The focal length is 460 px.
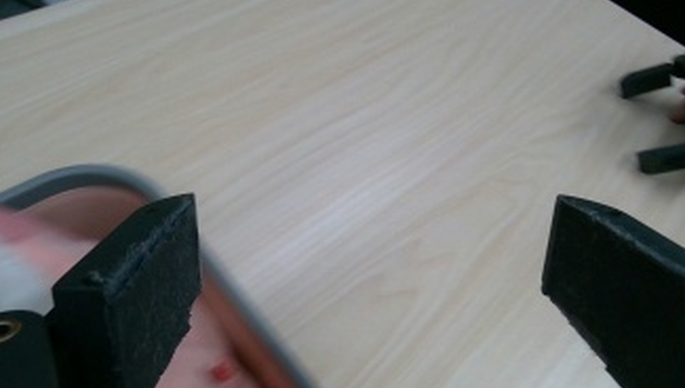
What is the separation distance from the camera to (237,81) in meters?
0.36

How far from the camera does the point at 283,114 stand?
0.35 m

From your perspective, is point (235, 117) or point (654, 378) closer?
point (654, 378)

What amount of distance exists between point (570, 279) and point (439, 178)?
256 mm

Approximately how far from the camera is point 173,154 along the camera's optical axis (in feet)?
1.02

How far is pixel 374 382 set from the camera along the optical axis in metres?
0.25

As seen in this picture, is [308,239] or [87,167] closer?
[87,167]

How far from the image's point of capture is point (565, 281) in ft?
0.29

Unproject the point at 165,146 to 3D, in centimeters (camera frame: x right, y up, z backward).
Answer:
(-12.2, 3.3, -31.3)

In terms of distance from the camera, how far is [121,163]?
30.0 centimetres

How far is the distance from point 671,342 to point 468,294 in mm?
231

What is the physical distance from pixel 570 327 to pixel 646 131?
22.8 cm

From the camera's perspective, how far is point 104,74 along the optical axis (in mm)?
337

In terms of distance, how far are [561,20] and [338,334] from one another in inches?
16.78

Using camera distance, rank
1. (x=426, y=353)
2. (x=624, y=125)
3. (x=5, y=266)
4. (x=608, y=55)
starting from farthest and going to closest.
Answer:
(x=608, y=55)
(x=624, y=125)
(x=426, y=353)
(x=5, y=266)

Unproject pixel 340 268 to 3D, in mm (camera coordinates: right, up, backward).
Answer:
(-1, -47, -286)

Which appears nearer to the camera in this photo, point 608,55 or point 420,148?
point 420,148

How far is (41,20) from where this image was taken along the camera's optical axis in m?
0.35

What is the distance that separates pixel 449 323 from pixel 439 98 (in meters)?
0.20

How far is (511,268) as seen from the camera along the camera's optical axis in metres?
0.31

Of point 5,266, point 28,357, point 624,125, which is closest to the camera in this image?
point 28,357

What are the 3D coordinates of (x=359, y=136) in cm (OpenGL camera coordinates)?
(1.3, 4.4, -34.9)

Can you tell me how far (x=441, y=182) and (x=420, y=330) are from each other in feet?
0.37
